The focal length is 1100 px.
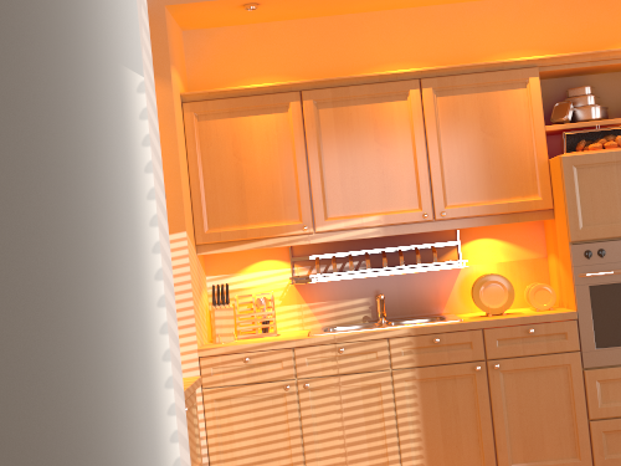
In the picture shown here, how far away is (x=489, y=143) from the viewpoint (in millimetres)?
5483

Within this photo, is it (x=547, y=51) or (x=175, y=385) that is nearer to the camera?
(x=175, y=385)

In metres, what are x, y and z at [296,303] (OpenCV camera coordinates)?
(-0.07, 0.37, 5.81)

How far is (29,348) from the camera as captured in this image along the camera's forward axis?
5.51 ft

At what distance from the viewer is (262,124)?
5515 mm

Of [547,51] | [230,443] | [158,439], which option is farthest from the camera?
[547,51]

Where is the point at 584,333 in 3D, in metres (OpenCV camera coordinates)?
(1.29, 0.47, 5.18)

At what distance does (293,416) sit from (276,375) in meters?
0.21

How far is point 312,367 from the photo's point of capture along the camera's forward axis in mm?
5208

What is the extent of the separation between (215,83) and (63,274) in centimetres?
425

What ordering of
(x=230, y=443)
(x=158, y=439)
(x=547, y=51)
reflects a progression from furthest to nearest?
1. (x=547, y=51)
2. (x=230, y=443)
3. (x=158, y=439)

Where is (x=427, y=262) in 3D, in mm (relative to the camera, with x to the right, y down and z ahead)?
(617, 156, 5781)

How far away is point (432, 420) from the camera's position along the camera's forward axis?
5.20 m

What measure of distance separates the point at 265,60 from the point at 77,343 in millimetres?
4307

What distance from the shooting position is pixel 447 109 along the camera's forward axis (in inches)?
216

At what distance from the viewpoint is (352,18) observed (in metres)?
5.83

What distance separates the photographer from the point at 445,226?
18.1 ft

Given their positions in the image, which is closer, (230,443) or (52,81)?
(52,81)

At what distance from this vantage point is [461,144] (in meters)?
5.49

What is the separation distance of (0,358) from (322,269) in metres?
4.17

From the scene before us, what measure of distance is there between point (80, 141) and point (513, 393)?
3.85m

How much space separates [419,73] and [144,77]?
3.93m

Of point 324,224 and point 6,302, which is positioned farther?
point 324,224
